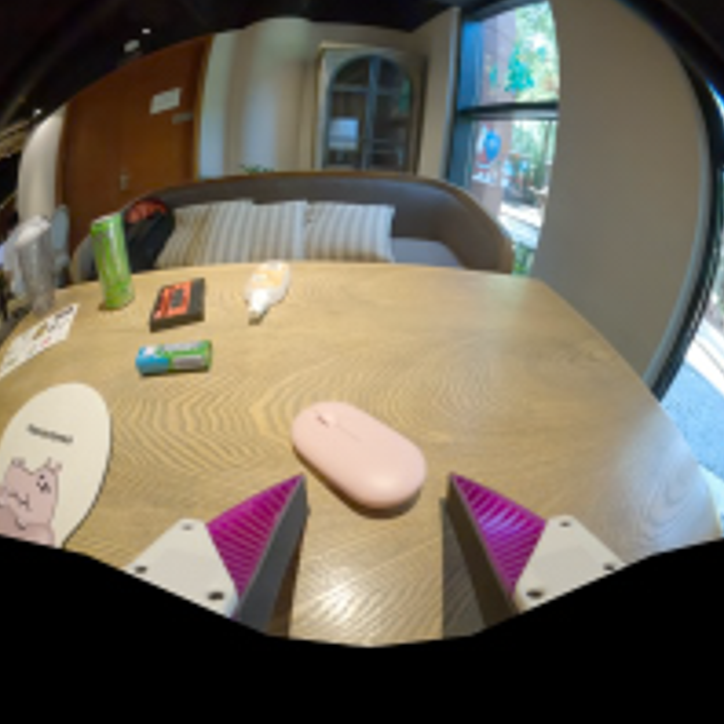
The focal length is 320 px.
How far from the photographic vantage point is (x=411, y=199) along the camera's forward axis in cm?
127.1

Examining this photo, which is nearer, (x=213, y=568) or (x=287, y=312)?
(x=213, y=568)

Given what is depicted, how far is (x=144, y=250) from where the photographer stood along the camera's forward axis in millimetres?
1028

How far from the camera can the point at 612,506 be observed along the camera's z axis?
18.1 cm

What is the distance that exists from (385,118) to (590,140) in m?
1.911

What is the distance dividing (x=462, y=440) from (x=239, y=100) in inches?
117.65

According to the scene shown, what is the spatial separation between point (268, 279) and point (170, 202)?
4.510ft

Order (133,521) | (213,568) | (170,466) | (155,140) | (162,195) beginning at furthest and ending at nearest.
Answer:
1. (155,140)
2. (162,195)
3. (170,466)
4. (133,521)
5. (213,568)

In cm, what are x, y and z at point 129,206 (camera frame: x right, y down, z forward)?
(-121.3, -79.6, 116.1)

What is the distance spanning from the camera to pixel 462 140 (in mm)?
1714

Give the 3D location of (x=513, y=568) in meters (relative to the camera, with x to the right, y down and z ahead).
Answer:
(0.045, 0.062, 0.072)

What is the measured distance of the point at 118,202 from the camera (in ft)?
6.937

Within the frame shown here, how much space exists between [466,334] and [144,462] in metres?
0.369

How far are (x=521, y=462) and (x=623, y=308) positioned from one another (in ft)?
2.783

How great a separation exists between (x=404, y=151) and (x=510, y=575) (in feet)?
9.236

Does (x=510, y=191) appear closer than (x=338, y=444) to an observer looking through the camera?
No

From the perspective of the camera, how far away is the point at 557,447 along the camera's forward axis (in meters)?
0.238

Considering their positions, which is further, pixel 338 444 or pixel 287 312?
pixel 287 312

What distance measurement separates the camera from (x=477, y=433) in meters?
0.253

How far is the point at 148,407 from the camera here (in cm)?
24.6

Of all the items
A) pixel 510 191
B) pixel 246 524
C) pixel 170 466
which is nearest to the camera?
pixel 246 524

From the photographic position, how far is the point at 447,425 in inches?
10.15

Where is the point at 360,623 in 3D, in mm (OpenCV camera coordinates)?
(-2, 144, 131)
